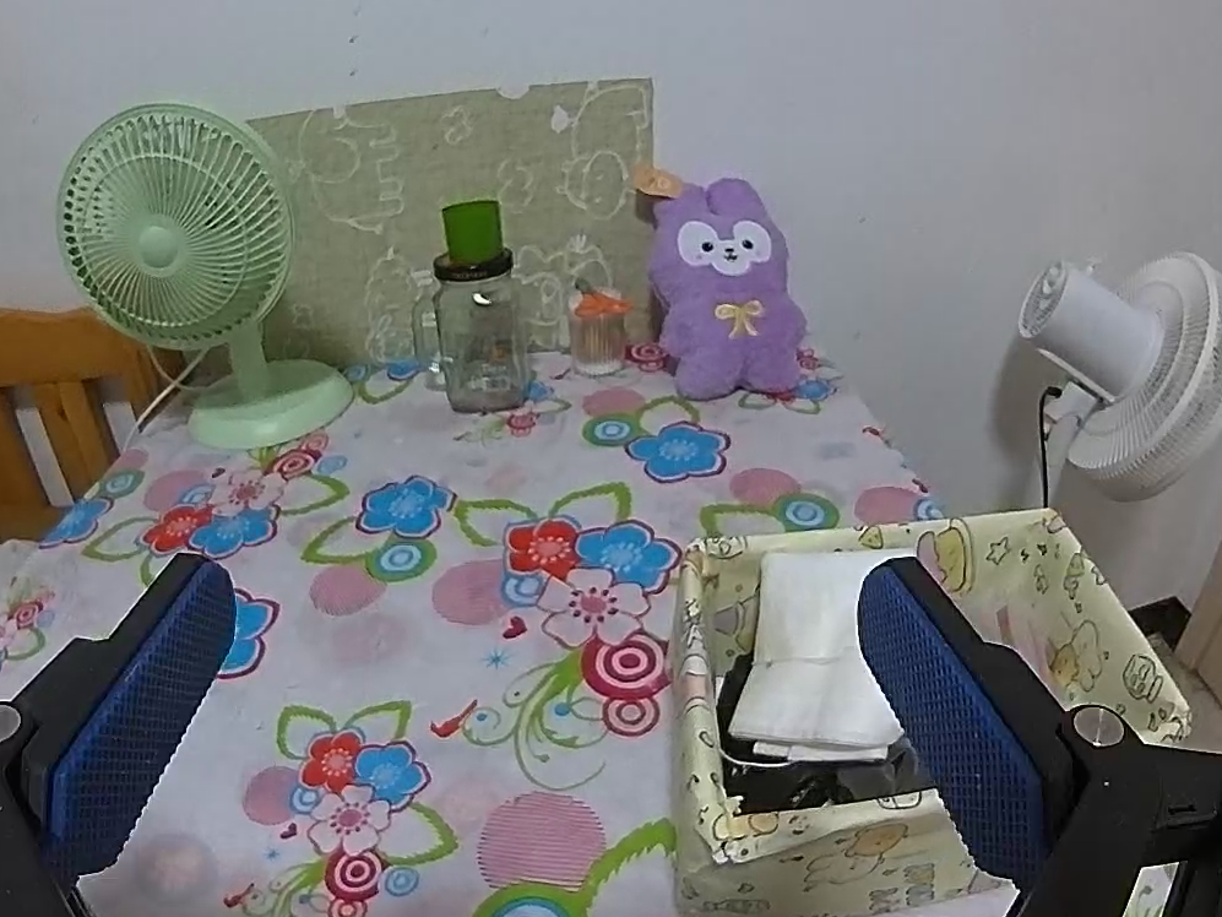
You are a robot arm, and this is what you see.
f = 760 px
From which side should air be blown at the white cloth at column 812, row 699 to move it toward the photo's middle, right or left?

right

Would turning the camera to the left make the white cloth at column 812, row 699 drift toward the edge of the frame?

yes

